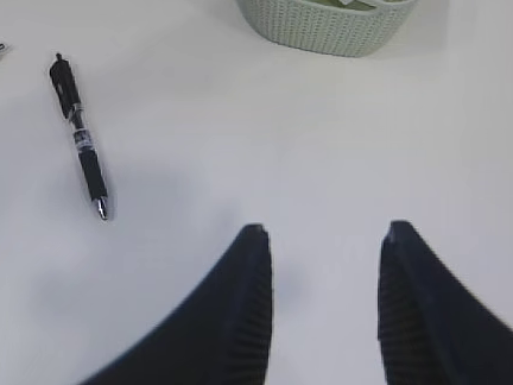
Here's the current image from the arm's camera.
Estimate how far the green basket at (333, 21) sits to the left or right of the gripper tips. Answer in a sentence.
Answer: Measured sideways from the fingers, the position of the green basket is 1.5 centimetres right.
How far ahead of the fingertips, along the gripper's axis, is the green basket? Answer in a sentence.
Answer: Looking down the gripper's axis, the fingertips are behind the green basket by 35.4 centimetres.
